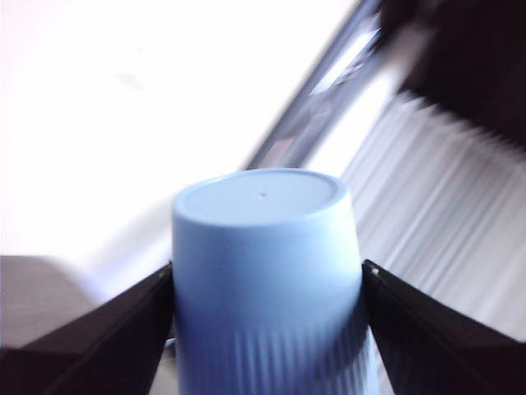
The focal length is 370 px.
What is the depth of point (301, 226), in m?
0.098
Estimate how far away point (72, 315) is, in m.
0.770
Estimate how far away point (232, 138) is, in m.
1.339
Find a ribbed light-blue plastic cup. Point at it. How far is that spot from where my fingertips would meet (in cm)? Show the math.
Where the fingertips would meet: pixel (268, 273), depth ≈ 13.3 cm
Ribbed light-blue plastic cup: pixel (265, 271), depth ≈ 9.7 cm
Ahead = object depth - fingertip depth = 9.7 - 13.3 = -3.6 cm
Right of the fingertips ≈ -0.1 cm
Down from the fingertips ≈ -0.8 cm
Total distance = √(ahead² + right² + down²) = √((-3.6)² + (-0.1)² + (-0.8)²) = 3.7 cm
